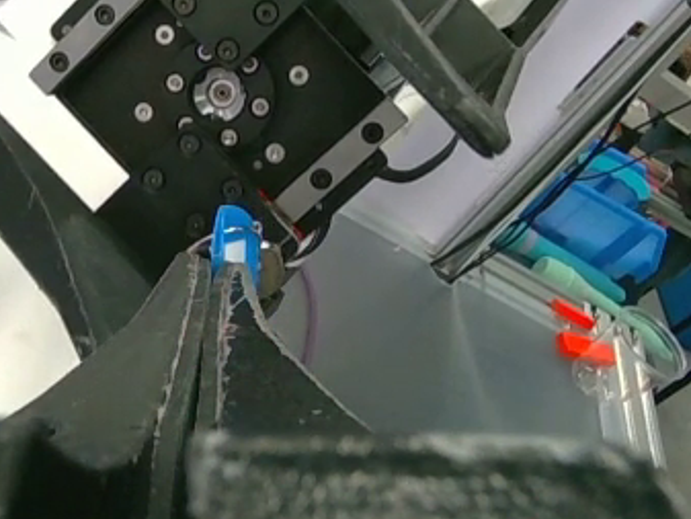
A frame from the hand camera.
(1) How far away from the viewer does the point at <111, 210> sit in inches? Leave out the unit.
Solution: 9.1
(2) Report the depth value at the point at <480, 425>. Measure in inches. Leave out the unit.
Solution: 33.1
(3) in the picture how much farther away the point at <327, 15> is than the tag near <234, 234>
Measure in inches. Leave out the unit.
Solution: 3.1
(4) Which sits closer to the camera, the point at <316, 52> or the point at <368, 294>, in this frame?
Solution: point at <316, 52>
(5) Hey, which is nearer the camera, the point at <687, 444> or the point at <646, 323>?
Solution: point at <646, 323>
